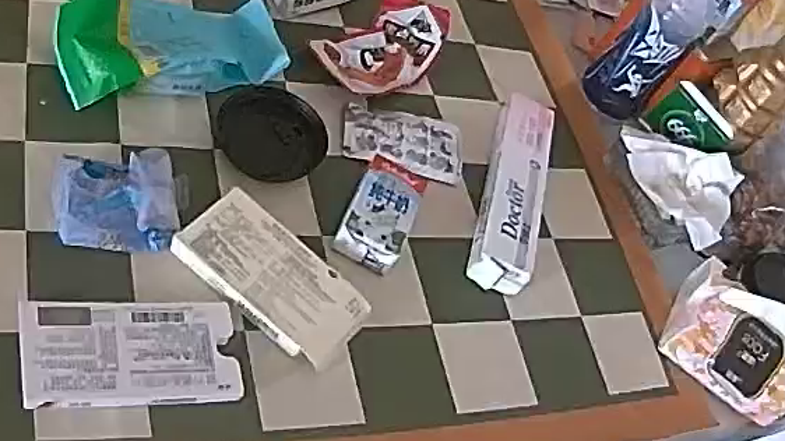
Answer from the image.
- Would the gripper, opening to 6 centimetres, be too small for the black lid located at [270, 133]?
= yes
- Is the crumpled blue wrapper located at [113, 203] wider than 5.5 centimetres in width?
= yes
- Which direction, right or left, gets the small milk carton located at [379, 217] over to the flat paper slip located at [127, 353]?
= left
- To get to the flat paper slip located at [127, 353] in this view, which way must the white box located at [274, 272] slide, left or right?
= left
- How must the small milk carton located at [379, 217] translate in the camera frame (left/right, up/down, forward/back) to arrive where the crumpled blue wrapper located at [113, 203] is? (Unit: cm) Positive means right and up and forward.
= [-20.6, 1.1, -9.0]
